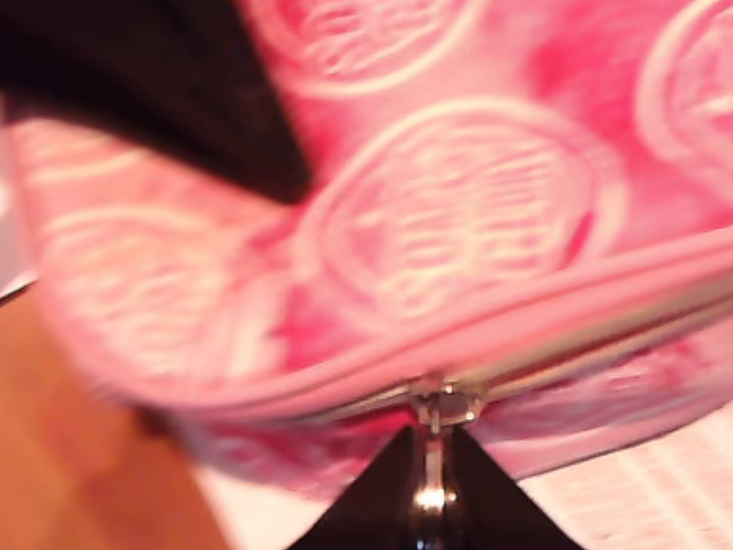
The estimated depth of the spot at 142,479 from the camera is 0.209 m.
The estimated depth of the spot at 135,137 from the camera is 0.152 m.
The estimated depth of the spot at 129,116 from the camera is 0.152 m.
The estimated depth of the spot at 121,503 from the camera is 0.206 m.
The estimated depth of the spot at 201,150 from the camera is 0.147 m.
The estimated depth of the spot at 484,464 from the camera is 0.114 m.
Measured from the camera, the spot at 48,59 is 0.152 m away.
distance from the spot at 48,59 to the spot at 135,137 is roughly 0.020 m
